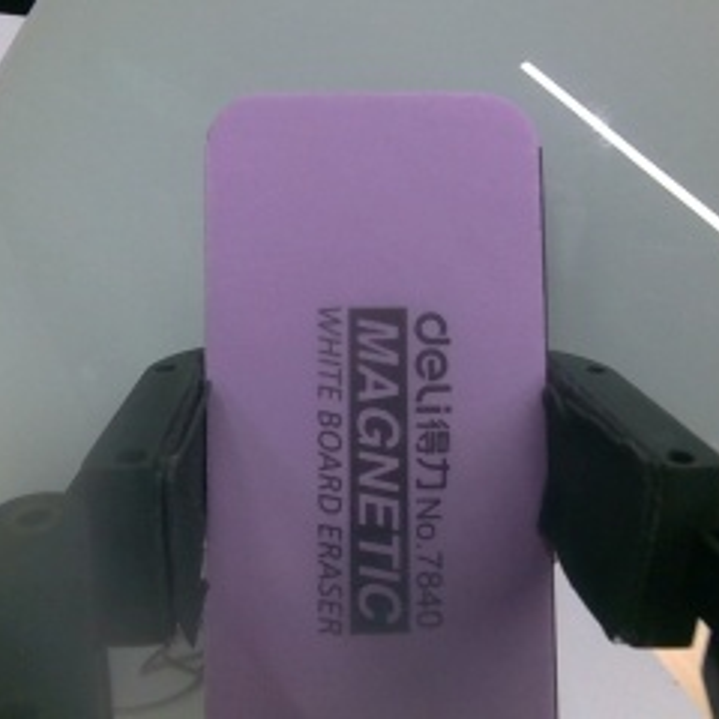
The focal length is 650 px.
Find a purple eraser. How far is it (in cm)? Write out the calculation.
Position in the image: (378, 612)
Edge pixels: (211, 407), (540, 407)
Size in pixels = 540 - 211 = 329 px
Actual size ≈ 4.2 cm
Distance from the camera = focal length × actual size / size in pixels = 650 × 4.2 / 329 = 8.3 cm
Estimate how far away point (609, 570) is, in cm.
7.2
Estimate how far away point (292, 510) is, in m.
0.081
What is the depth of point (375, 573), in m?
0.080
